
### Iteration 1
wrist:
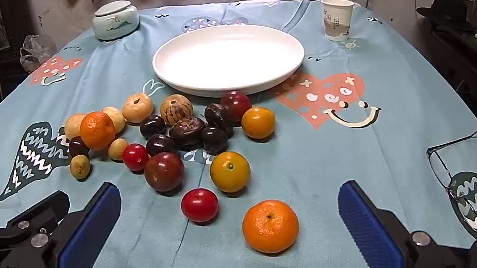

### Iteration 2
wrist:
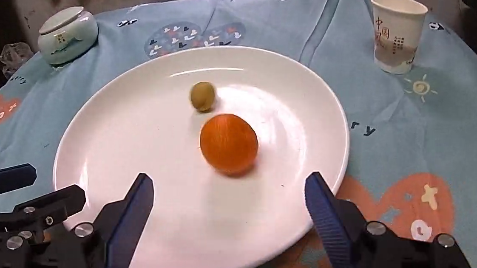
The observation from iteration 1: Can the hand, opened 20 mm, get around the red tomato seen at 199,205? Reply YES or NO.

NO

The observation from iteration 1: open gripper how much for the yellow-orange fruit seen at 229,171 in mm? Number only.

37

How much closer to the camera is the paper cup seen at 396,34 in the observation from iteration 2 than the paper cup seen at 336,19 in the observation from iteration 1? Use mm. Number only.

250

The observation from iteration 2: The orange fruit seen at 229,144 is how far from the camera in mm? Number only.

182

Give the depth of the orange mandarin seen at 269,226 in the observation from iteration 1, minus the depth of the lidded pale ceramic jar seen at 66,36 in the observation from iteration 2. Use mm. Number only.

-226

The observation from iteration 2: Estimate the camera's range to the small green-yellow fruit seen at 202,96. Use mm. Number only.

249

